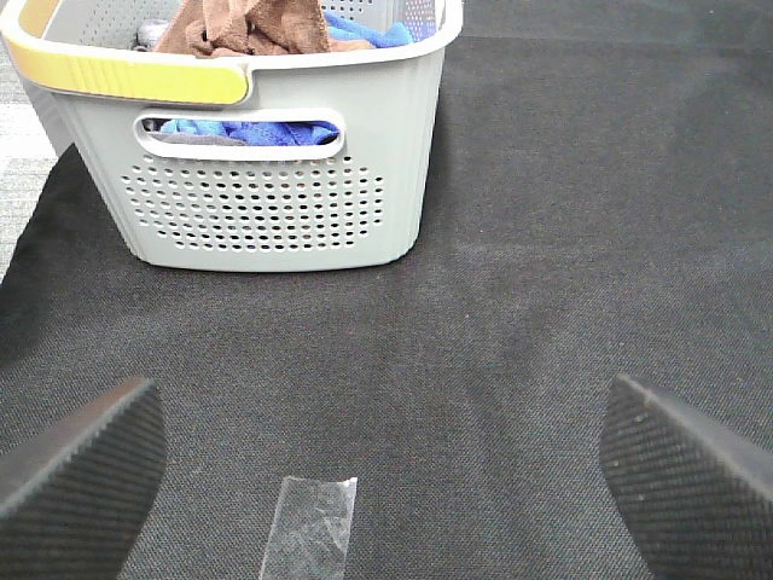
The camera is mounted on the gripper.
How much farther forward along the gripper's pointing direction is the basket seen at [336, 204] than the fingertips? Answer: 30.0 centimeters.
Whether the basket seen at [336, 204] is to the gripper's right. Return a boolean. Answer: False
